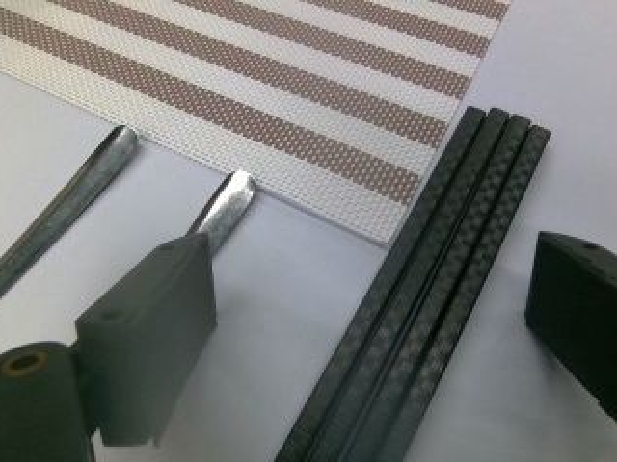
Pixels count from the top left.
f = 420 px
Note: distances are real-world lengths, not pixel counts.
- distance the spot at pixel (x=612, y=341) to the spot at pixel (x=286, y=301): 7 centimetres
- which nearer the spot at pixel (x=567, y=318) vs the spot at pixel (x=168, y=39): the spot at pixel (x=567, y=318)
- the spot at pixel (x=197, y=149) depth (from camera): 13 centimetres
